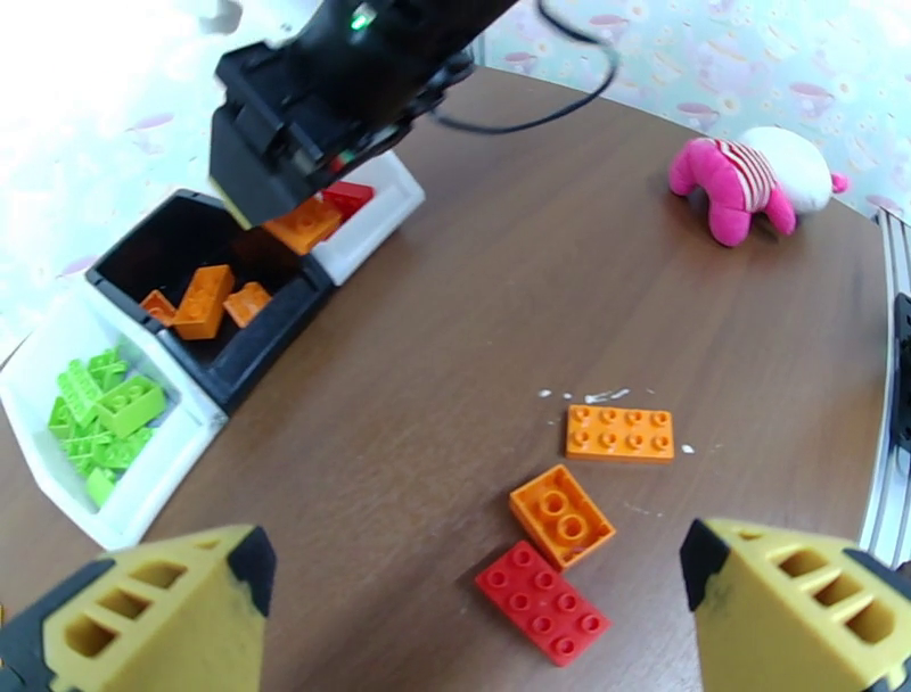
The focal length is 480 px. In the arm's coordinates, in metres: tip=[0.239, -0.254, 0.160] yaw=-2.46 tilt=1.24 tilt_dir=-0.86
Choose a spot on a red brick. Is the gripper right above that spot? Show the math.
Red brick: at (542, 600)
Going straight down, the gripper lands at: (495, 638)
Error right in the image: about 0.023 m
Error up in the image: about 0.016 m
Image right, in the arm's axes = (cos(yaw), sin(yaw)) = (cos(-2.46), sin(-2.46)) = (-0.777, -0.630)
Image up, in the arm's axes = (-sin(yaw), cos(yaw)) = (0.630, -0.777)
Move = error right * image right + error up * image up = 0.023 * (-0.777, -0.630) + 0.016 * (0.630, -0.777) = (-0.008, -0.027) m
Target = tip + move = (0.239, -0.254) + (-0.008, -0.027) = (0.231, -0.281) m
Distance to move = sqrt((-0.008)^2 + (-0.027)^2) = 0.028 m
Lined up (within 0.02 m)? 0.028 >= 0.02, so no
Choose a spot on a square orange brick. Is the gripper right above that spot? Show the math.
Square orange brick: at (561, 515)
Going straight down, the gripper lands at: (495, 638)
Error right in the image: about 0.036 m
Error up in the image: about 0.061 m
Image right, in the arm's axes = (cos(yaw), sin(yaw)) = (cos(-2.46), sin(-2.46)) = (-0.777, -0.630)
Image up, in the arm's axes = (-sin(yaw), cos(yaw)) = (0.630, -0.777)
Move = error right * image right + error up * image up = 0.036 * (-0.777, -0.630) + 0.061 * (0.630, -0.777) = (0.010, -0.070) m
Target = tip + move = (0.239, -0.254) + (0.010, -0.070) = (0.249, -0.324) m
Distance to move = sqrt(0.010^2 + (-0.070)^2) = 0.071 m
Lined up (within 0.02 m)? 0.071 >= 0.02, so no
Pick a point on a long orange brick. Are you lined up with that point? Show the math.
Long orange brick: at (622, 433)
Going straight down, the gripper lands at: (495, 638)
Error right in the image: about 0.078 m
Error up in the image: about 0.112 m
Image right, in the arm's axes = (cos(yaw), sin(yaw)) = (cos(-2.46), sin(-2.46)) = (-0.777, -0.630)
Image up, in the arm's axes = (-sin(yaw), cos(yaw)) = (0.630, -0.777)
Move = error right * image right + error up * image up = 0.078 * (-0.777, -0.630) + 0.112 * (0.630, -0.777) = (0.010, -0.136) m
Target = tip + move = (0.239, -0.254) + (0.010, -0.136) = (0.249, -0.390) m
Distance to move = sqrt(0.010^2 + (-0.136)^2) = 0.136 m
Lined up (within 0.02 m)? 0.136 >= 0.02, so no
